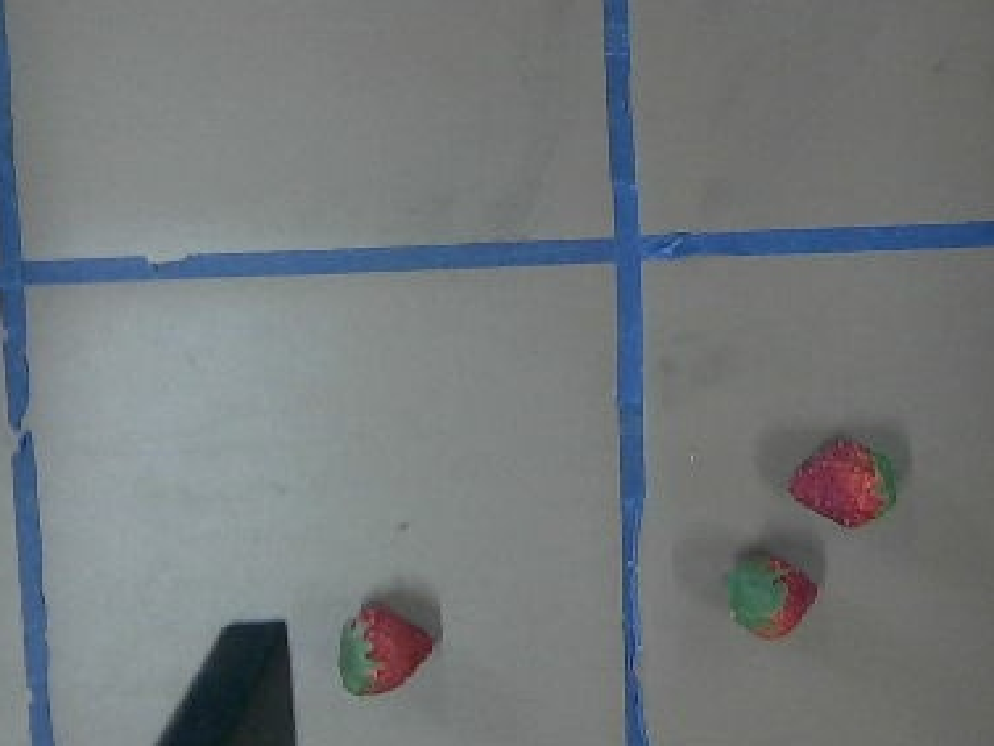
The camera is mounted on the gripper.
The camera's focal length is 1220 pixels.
Prompt: How much jaw opening does the strawberry at <380, 652> require?
Response: approx. 33 millimetres

